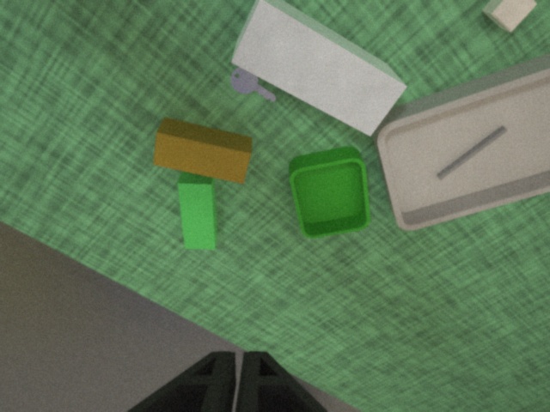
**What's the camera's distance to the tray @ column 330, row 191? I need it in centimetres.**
The tray @ column 330, row 191 sits about 42.1 cm away.

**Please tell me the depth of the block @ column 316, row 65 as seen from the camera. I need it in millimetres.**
Around 284 mm.

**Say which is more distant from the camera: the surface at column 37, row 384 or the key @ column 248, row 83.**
It's the surface at column 37, row 384.

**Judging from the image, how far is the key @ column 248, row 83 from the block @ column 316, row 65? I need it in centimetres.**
About 8.6 cm, straight-line.

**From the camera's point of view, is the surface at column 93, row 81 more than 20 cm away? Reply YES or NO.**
YES

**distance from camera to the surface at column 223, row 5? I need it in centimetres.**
Approximately 31.6 cm.

